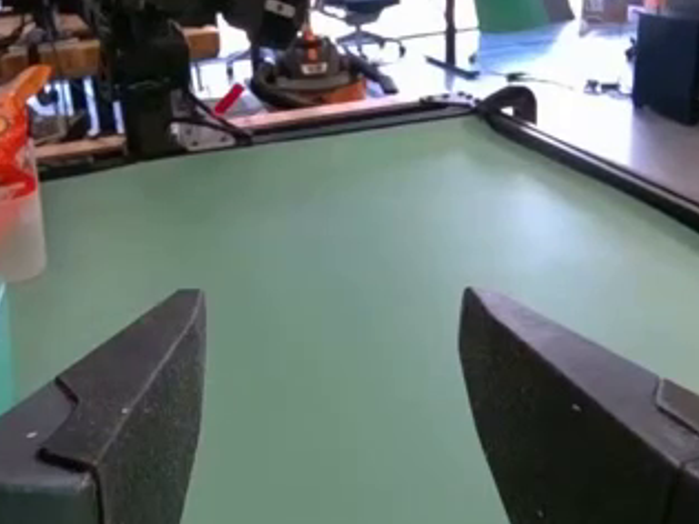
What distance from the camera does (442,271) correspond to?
1.697 feet

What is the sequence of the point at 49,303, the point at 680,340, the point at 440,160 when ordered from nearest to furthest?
the point at 680,340, the point at 49,303, the point at 440,160

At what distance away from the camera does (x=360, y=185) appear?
684mm

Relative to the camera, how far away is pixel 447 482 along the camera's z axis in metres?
0.335

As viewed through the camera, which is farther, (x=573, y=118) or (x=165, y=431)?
(x=573, y=118)

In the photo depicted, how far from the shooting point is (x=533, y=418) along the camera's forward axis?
8.8cm

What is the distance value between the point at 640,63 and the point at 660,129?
0.391 meters

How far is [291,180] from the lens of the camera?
707 mm

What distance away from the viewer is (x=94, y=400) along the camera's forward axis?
69 millimetres

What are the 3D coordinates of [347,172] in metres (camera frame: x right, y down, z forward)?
(-0.003, -0.090, 0.719)

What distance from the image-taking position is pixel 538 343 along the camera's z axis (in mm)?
90

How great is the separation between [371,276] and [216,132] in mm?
341

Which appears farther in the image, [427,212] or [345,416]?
[427,212]

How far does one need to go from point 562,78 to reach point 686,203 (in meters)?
3.870

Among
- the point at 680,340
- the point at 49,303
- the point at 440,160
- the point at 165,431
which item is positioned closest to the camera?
the point at 165,431

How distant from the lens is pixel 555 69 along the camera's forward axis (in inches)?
167.68

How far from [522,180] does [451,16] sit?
156.87 inches

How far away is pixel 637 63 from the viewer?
3.722 meters

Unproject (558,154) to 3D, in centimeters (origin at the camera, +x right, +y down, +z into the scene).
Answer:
(19.7, -10.3, 70.2)

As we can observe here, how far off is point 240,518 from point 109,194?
1.484 feet

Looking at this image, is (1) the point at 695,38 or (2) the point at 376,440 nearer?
(2) the point at 376,440

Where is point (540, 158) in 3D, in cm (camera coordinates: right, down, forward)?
(18.4, -10.1, 71.7)

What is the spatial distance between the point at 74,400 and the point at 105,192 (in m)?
0.670
